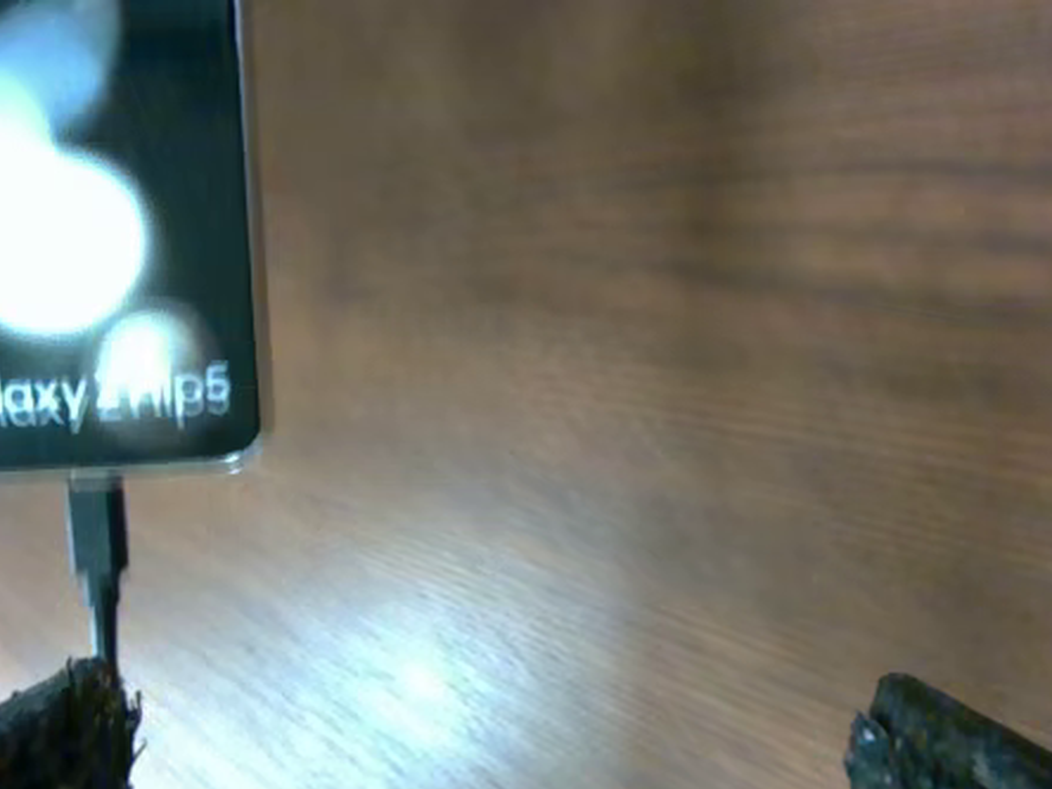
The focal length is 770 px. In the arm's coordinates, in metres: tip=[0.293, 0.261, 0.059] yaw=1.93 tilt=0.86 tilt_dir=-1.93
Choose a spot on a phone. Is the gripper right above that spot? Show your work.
Phone: at (69, 188)
Where the gripper would land: (742, 632)
Offset right in the picture: about -0.086 m
Offset up in the picture: about 0.081 m
Picture right, in the arm's axes = (cos(yaw), sin(yaw)) = (cos(1.93), sin(1.93)) = (-0.352, 0.936)
Picture up, in the arm's axes = (-sin(yaw), cos(yaw)) = (-0.936, -0.352)
Move = offset right * picture right + offset up * picture up = -0.086 * (-0.352, 0.936) + 0.081 * (-0.936, -0.352) = (-0.046, -0.109) m
Target = tip + move = (0.293, 0.261) + (-0.046, -0.109) = (0.247, 0.152) m
Distance to move = sqrt((-0.046)^2 + (-0.109)^2) = 0.118 m
Lined up (within 0.02 m)? 0.118 >= 0.02, so no
